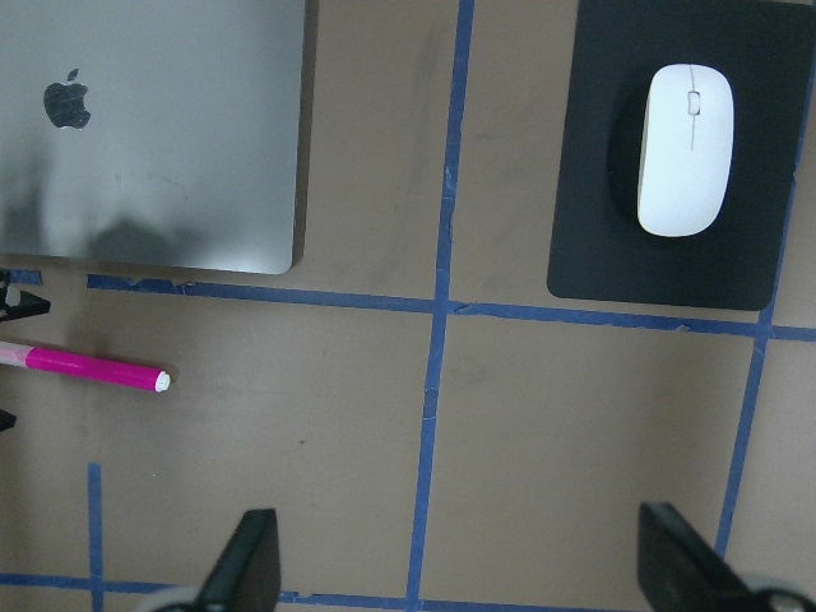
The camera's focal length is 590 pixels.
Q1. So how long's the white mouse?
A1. 4.4 inches.

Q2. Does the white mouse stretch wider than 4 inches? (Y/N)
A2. N.

